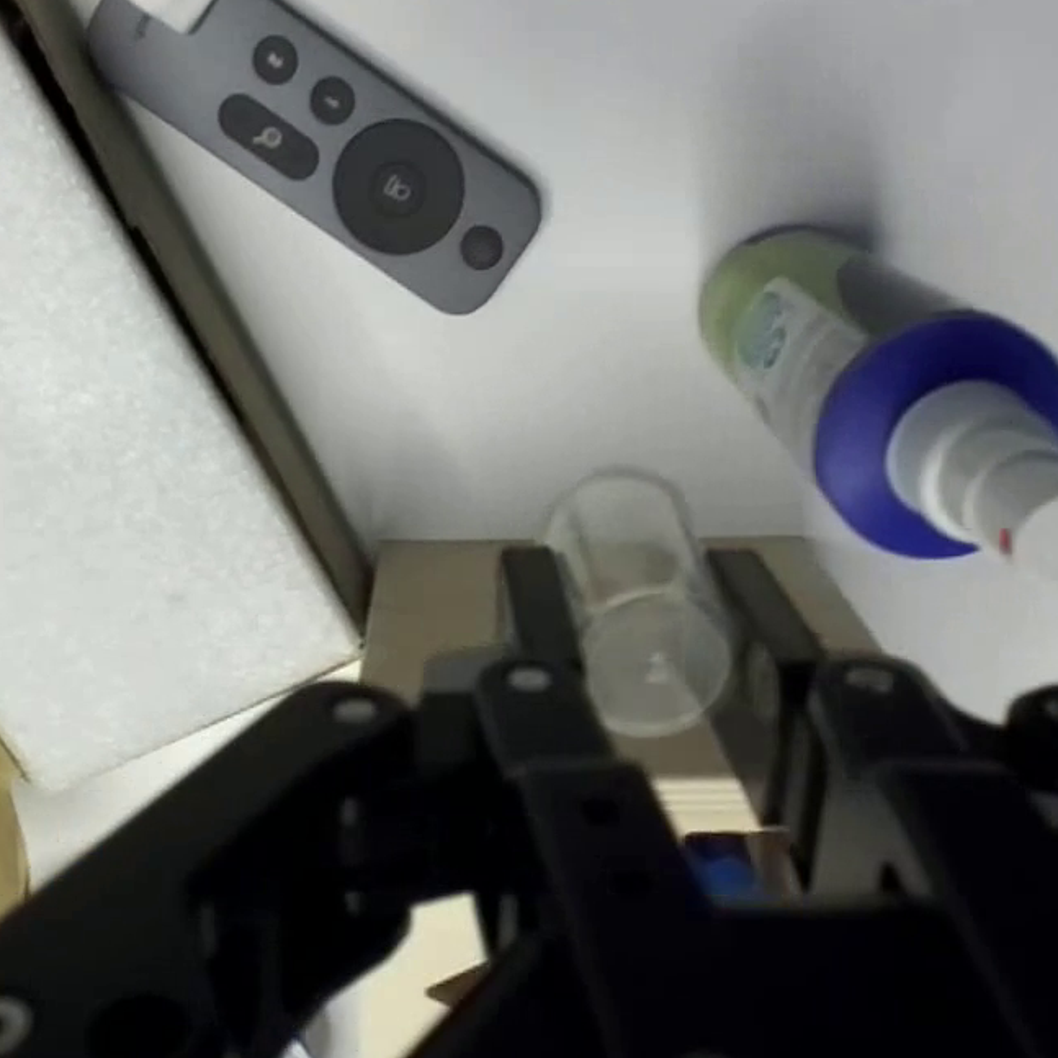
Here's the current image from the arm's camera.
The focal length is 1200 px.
Width across the grey remote, please. Give it in millimeters. Roughly is fine. Digits only.
45
Can you estimate how long the grey remote is in millimeters? Roughly is fine. Digits only.
115
